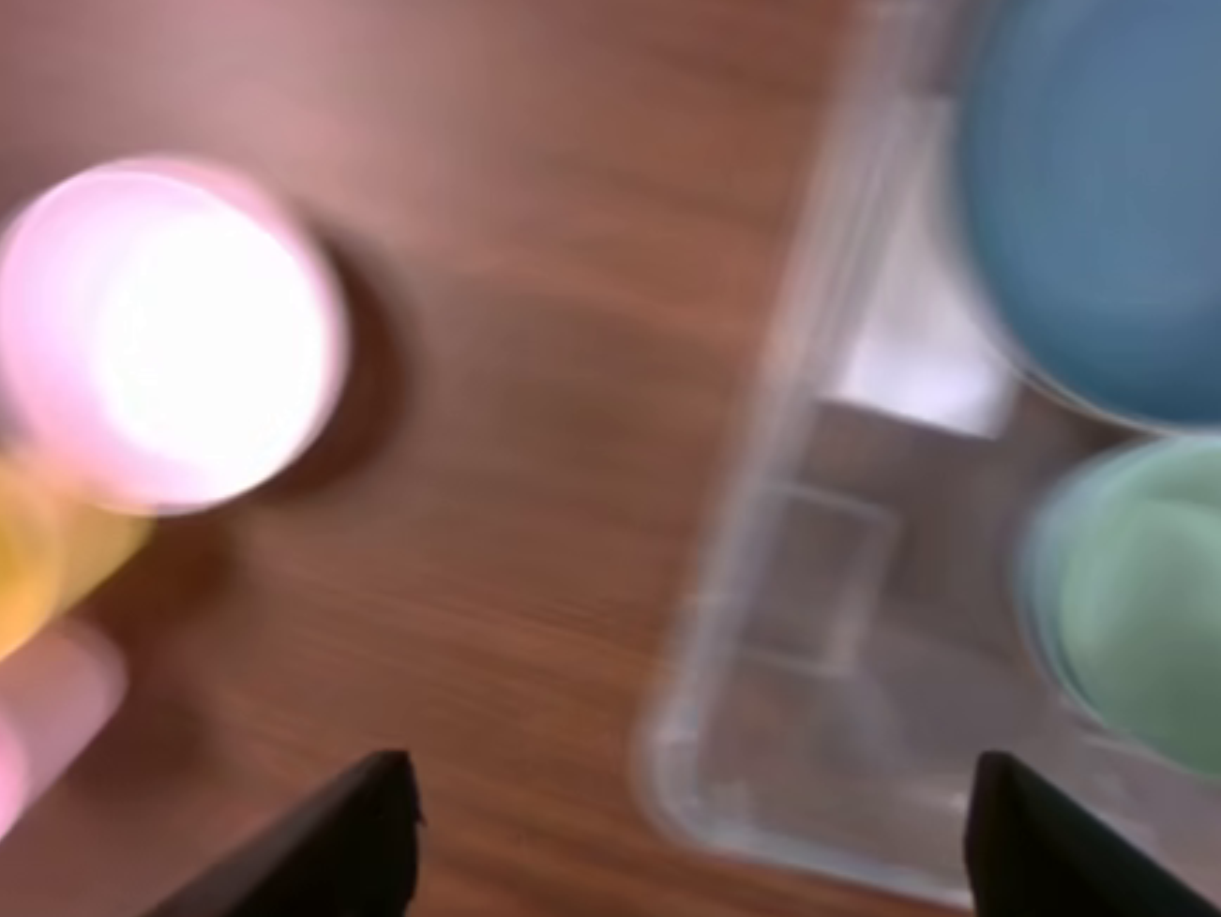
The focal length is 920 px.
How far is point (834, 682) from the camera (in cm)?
40.0
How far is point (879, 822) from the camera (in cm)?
41.2
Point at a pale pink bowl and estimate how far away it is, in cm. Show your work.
Location: (156, 324)
Edge pixels: (32, 458), (281, 209)
Apparent size = √((281 − 32)² + (458 − 209)²) = 352 px
True size ≈ 12.6 cm
Distance = focal length × true size / apparent size = 920 × 12.6 / 352 = 32.9 cm
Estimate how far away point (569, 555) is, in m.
0.385
